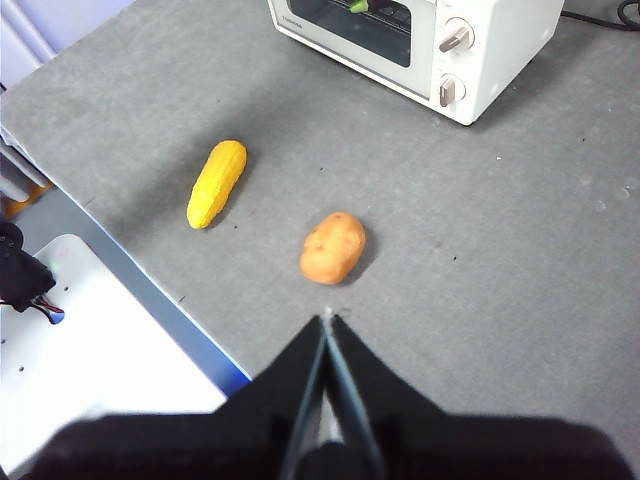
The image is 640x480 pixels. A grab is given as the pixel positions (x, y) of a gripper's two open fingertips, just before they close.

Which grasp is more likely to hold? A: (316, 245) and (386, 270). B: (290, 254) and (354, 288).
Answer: B

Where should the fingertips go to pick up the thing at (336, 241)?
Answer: [[298, 245], [374, 252]]

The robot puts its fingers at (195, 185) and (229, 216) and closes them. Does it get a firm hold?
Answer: Yes

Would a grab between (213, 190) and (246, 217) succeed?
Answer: No

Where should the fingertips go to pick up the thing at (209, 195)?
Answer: [[188, 193], [240, 204]]

